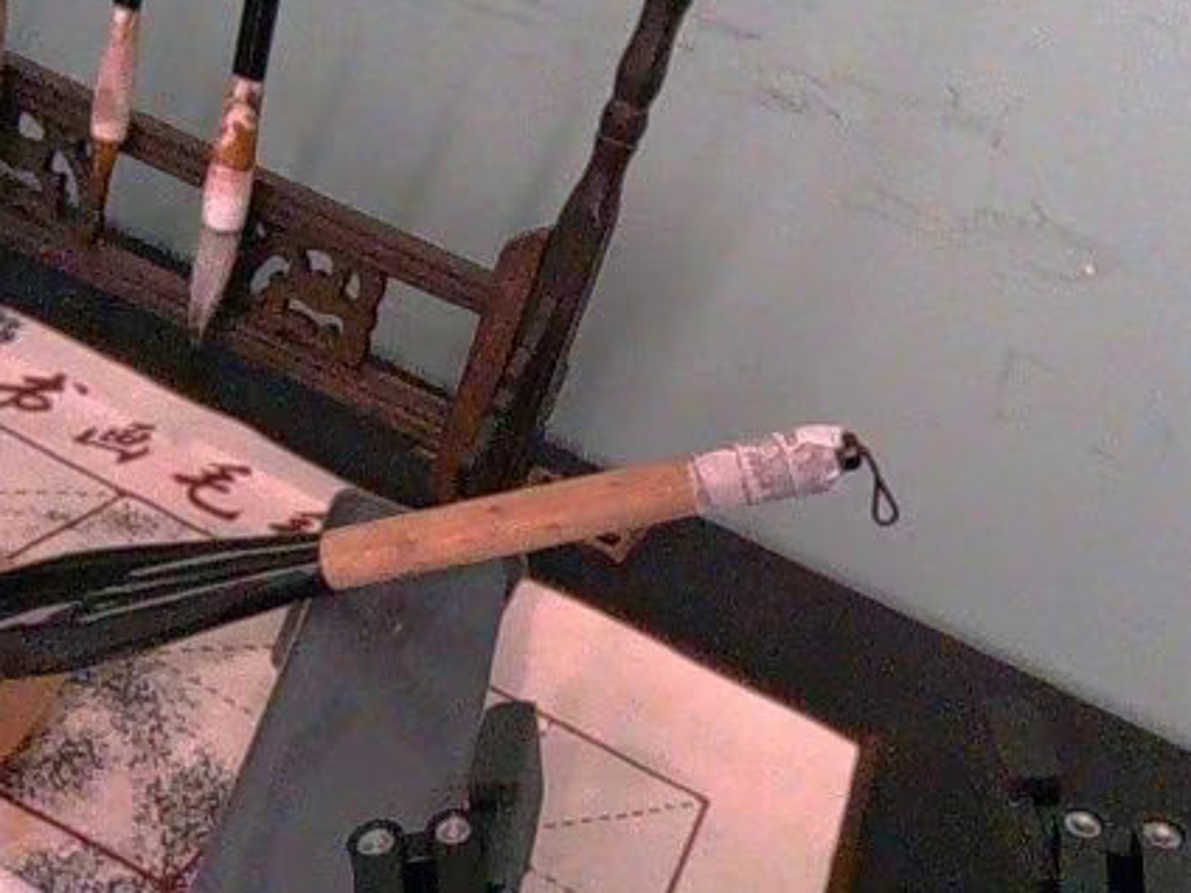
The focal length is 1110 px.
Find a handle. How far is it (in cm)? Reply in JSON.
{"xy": [801, 461], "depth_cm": 23.2}
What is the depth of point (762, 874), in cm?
30.2
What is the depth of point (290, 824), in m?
0.198
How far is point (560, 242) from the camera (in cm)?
30.2
